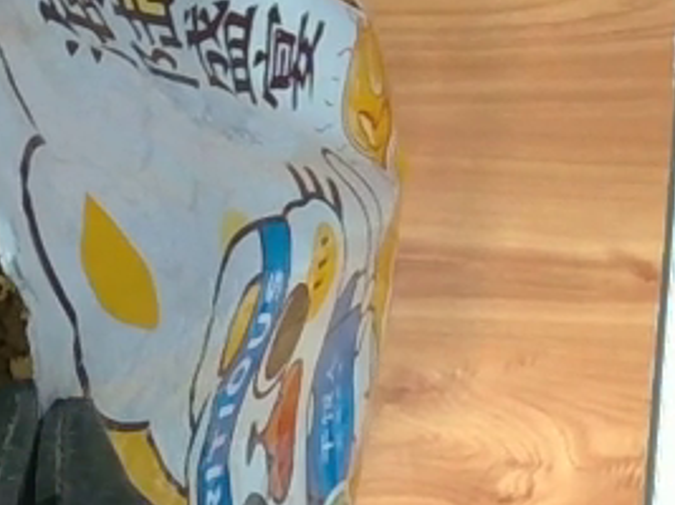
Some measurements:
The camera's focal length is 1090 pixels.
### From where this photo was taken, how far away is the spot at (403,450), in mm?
Approx. 470 mm

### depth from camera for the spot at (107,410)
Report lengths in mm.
Approx. 153 mm

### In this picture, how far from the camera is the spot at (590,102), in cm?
Approx. 46.5 cm

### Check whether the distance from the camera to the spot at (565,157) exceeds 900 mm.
No

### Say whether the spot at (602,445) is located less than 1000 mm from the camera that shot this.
Yes

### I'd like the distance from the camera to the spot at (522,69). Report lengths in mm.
Approx. 460 mm

